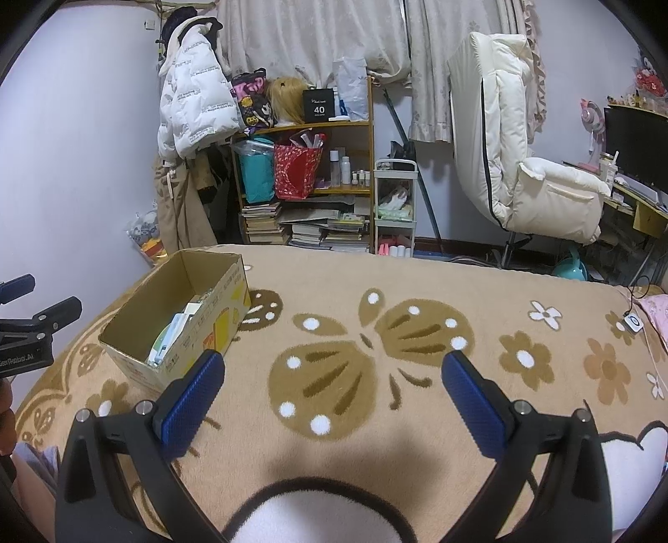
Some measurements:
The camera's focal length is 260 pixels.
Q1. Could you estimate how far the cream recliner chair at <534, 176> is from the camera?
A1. Depth: 0.501 m.

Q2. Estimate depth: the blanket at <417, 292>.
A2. About 0.484 m.

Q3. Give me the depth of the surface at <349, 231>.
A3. The camera is 1.302 m from the surface at <349, 231>.

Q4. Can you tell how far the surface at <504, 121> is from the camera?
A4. Roughly 0.534 m from the viewpoint.

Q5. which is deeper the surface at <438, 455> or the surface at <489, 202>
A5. The surface at <489, 202> sits farther back.

